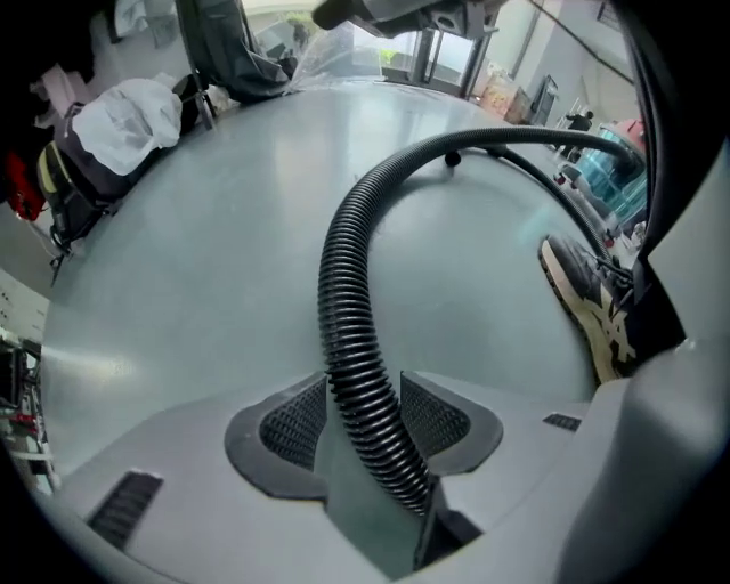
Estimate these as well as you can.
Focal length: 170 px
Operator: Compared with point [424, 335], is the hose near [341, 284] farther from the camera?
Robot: no
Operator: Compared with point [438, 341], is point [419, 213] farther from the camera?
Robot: yes
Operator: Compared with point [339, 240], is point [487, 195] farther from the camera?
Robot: yes
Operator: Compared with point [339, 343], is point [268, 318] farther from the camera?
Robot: yes
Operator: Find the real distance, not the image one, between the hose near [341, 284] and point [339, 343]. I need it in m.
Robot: 0.039 m
